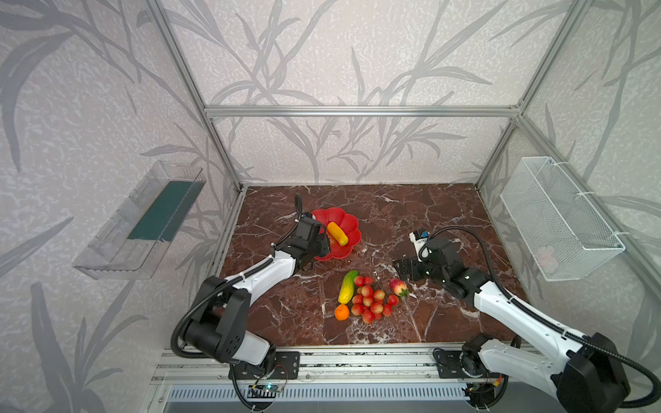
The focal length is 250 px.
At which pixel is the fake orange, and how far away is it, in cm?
(341, 312), 81.6 cm
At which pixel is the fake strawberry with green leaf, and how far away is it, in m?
(399, 287), 0.866 m
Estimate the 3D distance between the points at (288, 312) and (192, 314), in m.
0.482
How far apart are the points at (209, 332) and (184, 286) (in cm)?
55.8
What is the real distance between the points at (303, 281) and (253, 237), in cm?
29.6
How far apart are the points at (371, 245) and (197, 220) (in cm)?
67.6
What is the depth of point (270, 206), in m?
1.155
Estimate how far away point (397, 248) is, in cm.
101.6
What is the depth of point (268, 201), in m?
1.176
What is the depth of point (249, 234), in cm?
106.2
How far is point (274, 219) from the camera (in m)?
1.109
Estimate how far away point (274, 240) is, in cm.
104.1
